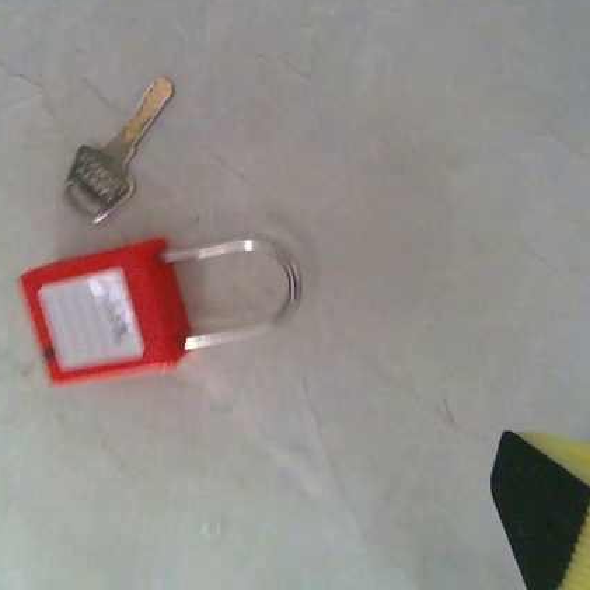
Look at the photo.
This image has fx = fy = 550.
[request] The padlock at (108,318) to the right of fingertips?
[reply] no
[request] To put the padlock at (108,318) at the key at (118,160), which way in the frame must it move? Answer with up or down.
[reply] up
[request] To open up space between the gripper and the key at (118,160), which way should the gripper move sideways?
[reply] right
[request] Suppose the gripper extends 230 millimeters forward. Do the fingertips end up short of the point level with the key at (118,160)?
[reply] no
